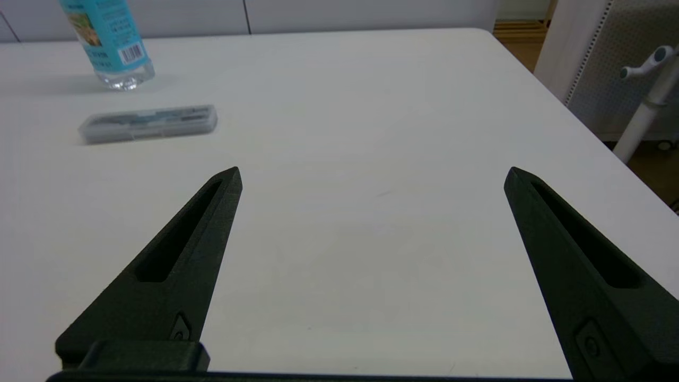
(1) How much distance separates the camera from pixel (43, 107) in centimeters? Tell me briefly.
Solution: About 42.1 cm.
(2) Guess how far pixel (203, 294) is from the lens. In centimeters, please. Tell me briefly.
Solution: 9.7 cm or so.
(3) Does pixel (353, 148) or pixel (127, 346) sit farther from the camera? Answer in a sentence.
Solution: Pixel (353, 148) is further away.
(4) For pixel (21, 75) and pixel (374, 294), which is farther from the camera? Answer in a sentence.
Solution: Pixel (21, 75) is the more distant one.
